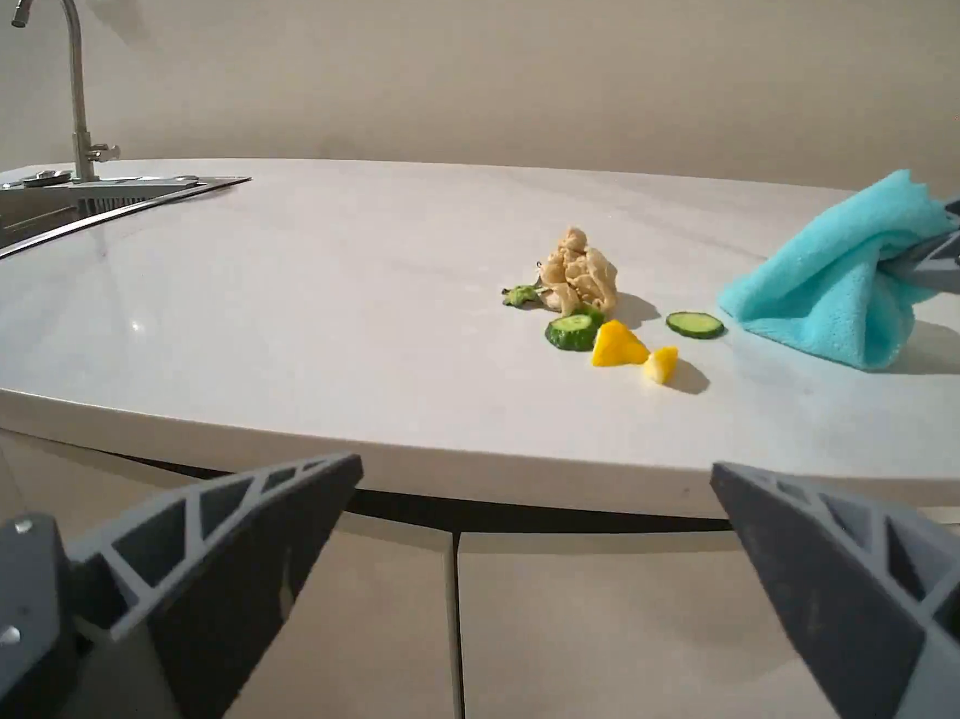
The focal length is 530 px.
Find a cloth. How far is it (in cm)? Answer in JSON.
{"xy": [823, 283], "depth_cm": 25.7}
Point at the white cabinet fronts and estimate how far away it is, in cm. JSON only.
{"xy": [599, 647], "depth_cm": 17.8}
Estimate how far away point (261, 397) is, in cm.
19.8
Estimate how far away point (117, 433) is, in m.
0.182
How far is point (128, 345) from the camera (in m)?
0.232
